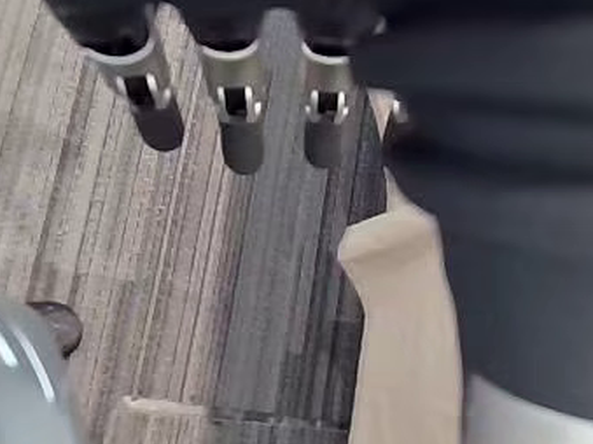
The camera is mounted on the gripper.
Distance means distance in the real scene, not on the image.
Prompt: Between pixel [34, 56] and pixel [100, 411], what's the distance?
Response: Roughly 349 millimeters in a straight line.

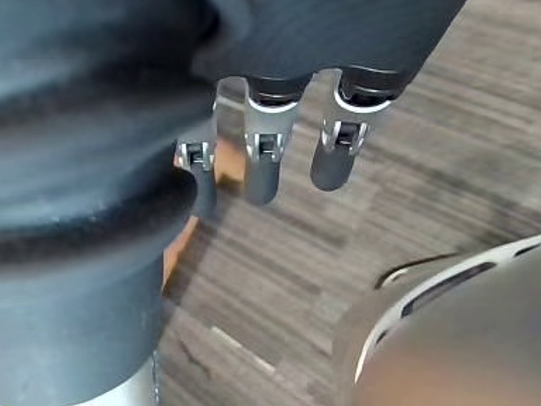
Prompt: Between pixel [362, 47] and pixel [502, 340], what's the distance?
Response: Roughly 86 millimeters in a straight line.

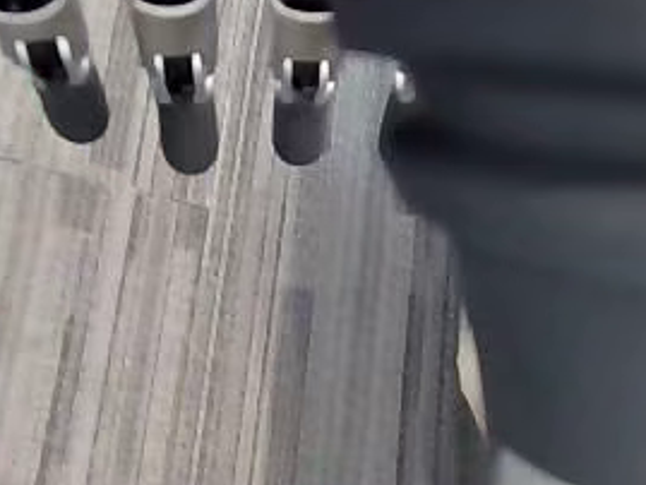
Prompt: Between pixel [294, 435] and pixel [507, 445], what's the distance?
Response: Roughly 536 millimeters in a straight line.

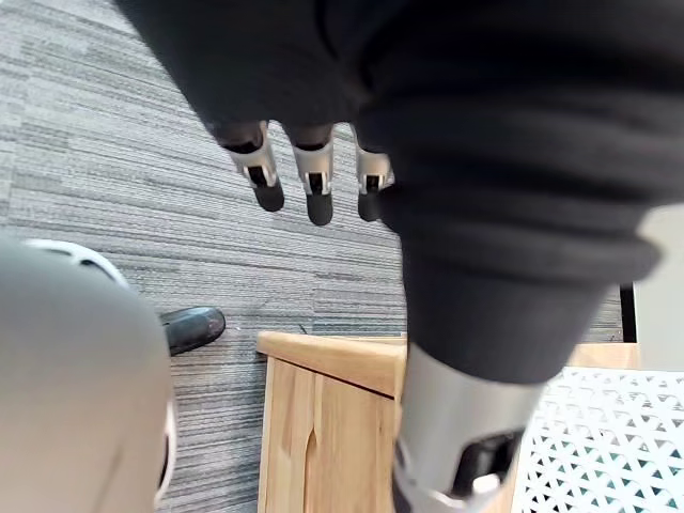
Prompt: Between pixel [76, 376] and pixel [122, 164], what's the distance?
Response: Roughly 510 millimeters in a straight line.

